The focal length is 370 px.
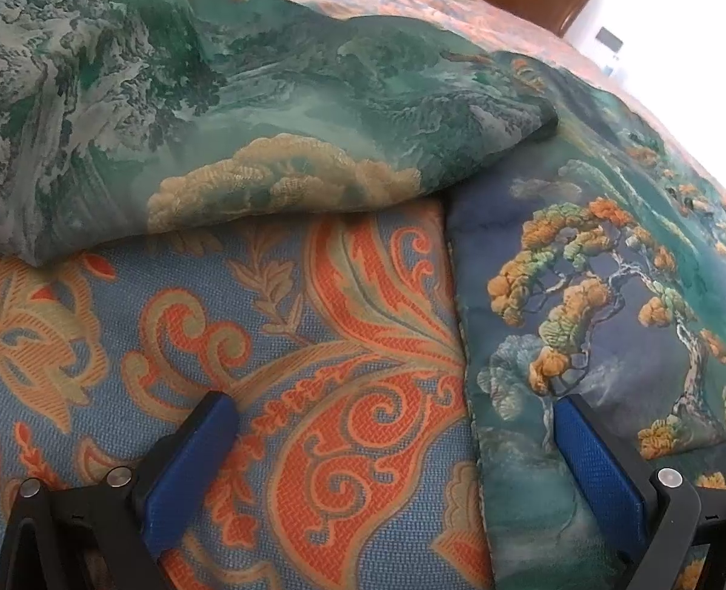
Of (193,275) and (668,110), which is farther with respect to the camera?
(668,110)

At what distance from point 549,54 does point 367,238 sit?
101.0cm

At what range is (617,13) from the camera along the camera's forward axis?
123.2 cm

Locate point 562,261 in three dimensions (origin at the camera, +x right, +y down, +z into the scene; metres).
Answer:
(0.074, -0.013, 0.125)

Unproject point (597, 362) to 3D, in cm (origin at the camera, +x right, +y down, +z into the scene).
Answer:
(7.5, 2.2, 10.1)

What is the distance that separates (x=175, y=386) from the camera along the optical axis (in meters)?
0.09

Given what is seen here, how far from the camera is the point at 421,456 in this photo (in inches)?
3.66

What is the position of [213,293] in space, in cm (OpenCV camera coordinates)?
(-4.4, 0.0, 10.3)

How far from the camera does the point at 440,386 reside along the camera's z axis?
108 mm

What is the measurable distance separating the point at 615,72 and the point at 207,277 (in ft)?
8.15

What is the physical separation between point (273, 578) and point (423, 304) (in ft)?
0.31

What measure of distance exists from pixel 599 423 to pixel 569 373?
23 millimetres

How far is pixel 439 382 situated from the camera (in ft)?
0.35

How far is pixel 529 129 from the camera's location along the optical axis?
6.00 inches

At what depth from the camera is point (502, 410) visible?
102 mm

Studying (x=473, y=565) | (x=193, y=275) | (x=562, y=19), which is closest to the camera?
(x=473, y=565)

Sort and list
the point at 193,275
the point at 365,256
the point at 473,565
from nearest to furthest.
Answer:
the point at 473,565, the point at 193,275, the point at 365,256

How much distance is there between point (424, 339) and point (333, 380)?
0.109 feet

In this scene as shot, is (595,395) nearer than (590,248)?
Yes

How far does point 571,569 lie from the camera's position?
0.06 meters

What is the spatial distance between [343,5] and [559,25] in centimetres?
173.5

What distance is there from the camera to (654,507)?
0.05 meters
